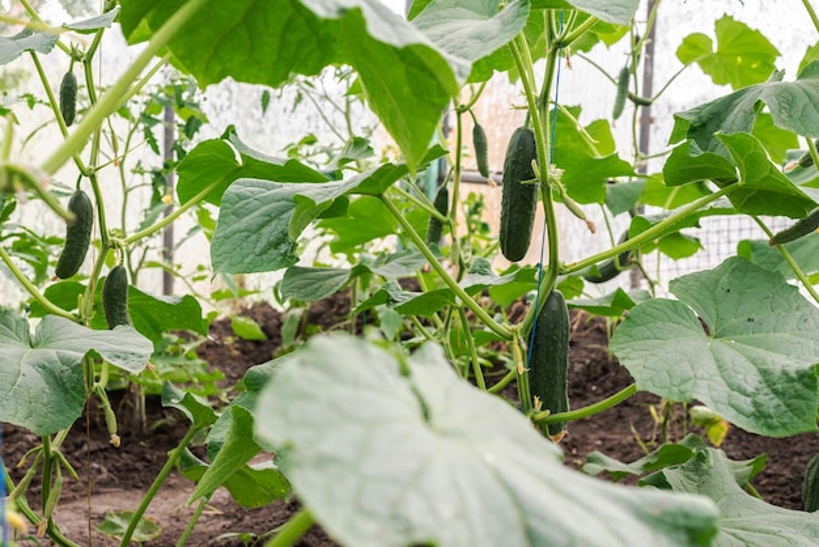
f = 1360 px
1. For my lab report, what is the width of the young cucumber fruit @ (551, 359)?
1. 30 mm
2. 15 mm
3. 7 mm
1.
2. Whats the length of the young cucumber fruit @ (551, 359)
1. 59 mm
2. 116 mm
2.
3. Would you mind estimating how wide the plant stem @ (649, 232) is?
8 mm
